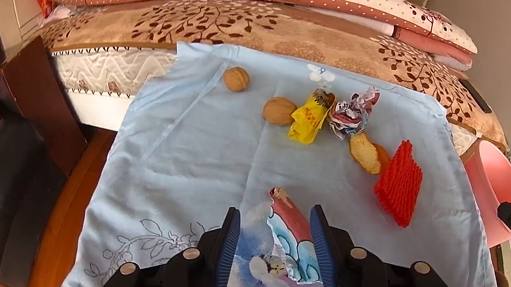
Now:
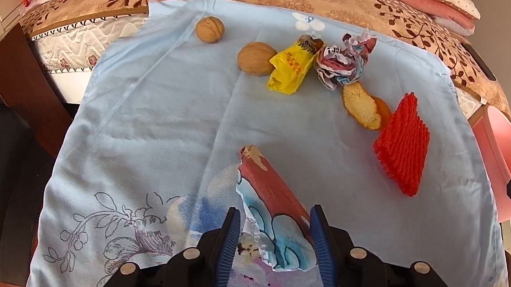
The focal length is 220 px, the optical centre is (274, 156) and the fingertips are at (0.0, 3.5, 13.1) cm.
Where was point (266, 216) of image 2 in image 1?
[293, 243]
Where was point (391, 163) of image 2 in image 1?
[388, 201]
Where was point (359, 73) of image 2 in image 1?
[364, 126]
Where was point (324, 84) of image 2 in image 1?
[335, 135]
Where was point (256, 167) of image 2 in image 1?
[284, 205]
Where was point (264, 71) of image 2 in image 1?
[286, 122]
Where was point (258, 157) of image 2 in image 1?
[285, 197]
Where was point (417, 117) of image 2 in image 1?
[412, 160]
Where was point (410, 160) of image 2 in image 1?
[403, 198]
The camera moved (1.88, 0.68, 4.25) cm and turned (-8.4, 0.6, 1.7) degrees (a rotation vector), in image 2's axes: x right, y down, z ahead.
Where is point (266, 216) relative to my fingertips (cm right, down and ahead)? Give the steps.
Same point in image 1: (293, 243)
Lens distortion: small
Corrected for the turn = (293, 243) rotated by (8.4, -0.6, -1.7) degrees = (292, 207)
Parallax in x = 292 - 266 = 26 px
Pixels from centre = 292 - 274 = 18 px
Depth = (focal length · move right - pixels from centre · move ahead) / parallax = (220 · 1.88 - 18 · 4.25) / 26 = (413.6 - 76.5) / 26 = 337.1 / 26 = 13.0 cm
Right of the camera ≈ -0.5 cm
Down from the camera ≈ 3.7 cm
From the fingertips = (right, down, depth) - fingertips = (-0.5, 3.7, 13.0) - (0.0, 3.5, 13.1) = (-0.5, 0.2, -0.1) cm
If I closed now, would that point be between the fingertips? yes
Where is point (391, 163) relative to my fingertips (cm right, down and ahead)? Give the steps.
Same point in image 1: (388, 201)
Lens distortion: too large to triangulate
Depth ≈ 15.9 cm
Right of the camera ≈ 9.4 cm
Down from the camera ≈ 0.6 cm
From the fingertips = (right, down, depth) - fingertips = (9.4, 0.6, 15.9) - (0.0, 3.5, 13.1) = (9.4, -2.9, 2.8) cm
If I closed now, would that point be between the fingertips? no
